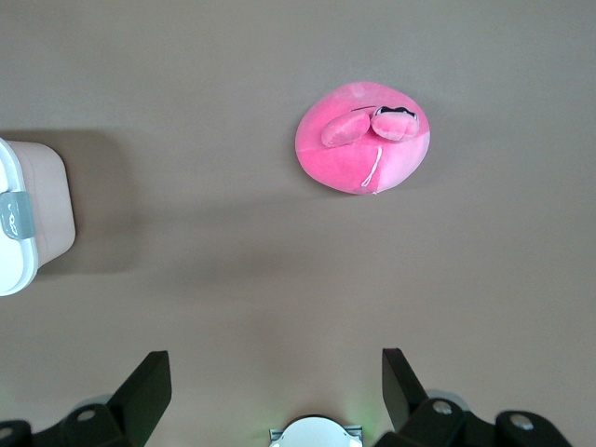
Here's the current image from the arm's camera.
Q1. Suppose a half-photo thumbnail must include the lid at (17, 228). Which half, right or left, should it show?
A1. left

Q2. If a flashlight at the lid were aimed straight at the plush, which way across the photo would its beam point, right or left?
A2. right

